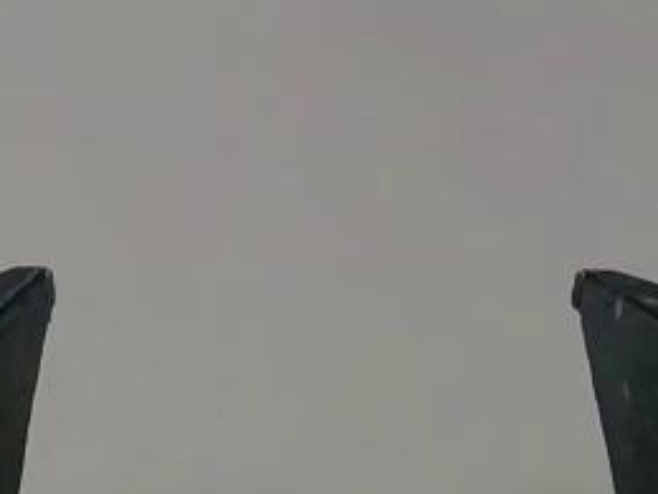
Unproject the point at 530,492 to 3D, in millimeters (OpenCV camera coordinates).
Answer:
(42, 52, 218)

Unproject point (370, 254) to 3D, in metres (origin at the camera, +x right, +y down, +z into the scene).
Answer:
(0.011, 0.002, 0.280)

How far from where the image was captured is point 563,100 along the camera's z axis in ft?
1.165

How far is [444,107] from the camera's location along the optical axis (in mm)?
345

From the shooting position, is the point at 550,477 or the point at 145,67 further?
the point at 145,67

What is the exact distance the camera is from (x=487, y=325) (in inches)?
10.24

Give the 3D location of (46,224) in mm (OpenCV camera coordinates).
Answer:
(-81, -6, 279)

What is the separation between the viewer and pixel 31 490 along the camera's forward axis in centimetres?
20.6

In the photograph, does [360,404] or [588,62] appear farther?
[588,62]

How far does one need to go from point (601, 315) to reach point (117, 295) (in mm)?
160

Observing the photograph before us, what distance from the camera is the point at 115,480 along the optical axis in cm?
21.0

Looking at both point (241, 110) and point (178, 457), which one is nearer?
point (178, 457)

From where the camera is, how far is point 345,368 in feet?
0.797

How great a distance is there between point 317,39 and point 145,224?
12.9 cm

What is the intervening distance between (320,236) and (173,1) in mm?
159

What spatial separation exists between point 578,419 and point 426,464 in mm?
39

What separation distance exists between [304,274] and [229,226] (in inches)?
1.16

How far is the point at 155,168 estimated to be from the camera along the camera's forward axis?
0.306 meters

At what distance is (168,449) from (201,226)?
0.083 meters

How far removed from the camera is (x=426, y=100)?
349 mm

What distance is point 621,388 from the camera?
0.387 ft
